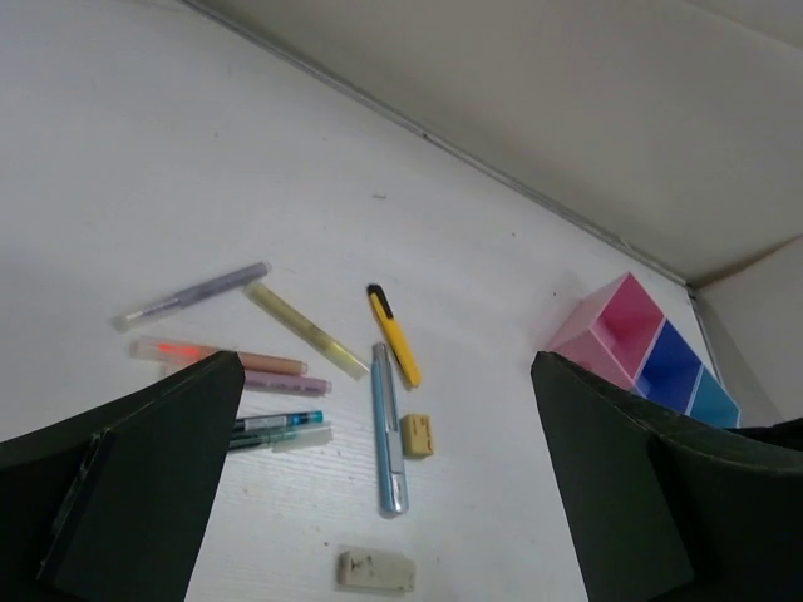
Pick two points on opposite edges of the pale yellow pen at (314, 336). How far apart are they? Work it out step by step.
True span ≈ 11.9 cm
Edges: (247, 284), (365, 375)
Apparent span = √((365 - 247)² + (375 - 284)²) = 149 px
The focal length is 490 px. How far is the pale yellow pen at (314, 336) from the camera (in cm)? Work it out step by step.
Depth = focal length × true span / apparent span = 490 × 11.9 / 149 = 39.1 cm
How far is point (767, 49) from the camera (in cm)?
55.6
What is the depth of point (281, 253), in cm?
42.3
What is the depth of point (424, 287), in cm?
50.0
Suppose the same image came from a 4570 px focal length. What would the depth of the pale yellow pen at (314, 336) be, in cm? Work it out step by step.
Depth = focal length × true span / apparent span = 4570 × 11.9 / 149 = 365.0 cm
